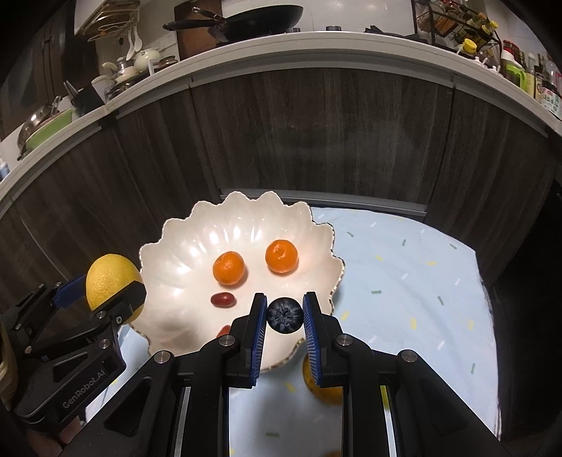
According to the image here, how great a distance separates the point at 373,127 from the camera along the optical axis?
37.5cm

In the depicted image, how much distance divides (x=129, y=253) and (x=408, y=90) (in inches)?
38.81

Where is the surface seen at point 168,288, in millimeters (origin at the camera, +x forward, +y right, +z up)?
(286, -173, -69)

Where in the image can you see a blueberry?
(284, 315)

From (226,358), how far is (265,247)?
27.1 cm

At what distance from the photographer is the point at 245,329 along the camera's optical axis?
8.8 cm

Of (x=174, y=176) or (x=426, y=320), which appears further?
(x=174, y=176)

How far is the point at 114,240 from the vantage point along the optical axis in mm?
604

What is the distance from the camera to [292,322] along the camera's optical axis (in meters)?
0.106

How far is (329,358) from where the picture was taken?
0.233ft

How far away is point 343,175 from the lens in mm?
479

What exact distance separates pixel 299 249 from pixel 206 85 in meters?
0.428

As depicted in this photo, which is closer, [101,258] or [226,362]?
[226,362]

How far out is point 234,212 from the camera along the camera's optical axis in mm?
350

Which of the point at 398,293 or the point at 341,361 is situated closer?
the point at 341,361

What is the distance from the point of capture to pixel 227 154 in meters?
0.510

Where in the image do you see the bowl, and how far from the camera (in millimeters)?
(168, 239), 312 millimeters

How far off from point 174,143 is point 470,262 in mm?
741

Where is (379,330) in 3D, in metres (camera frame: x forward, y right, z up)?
(0.232, 0.117, -0.107)
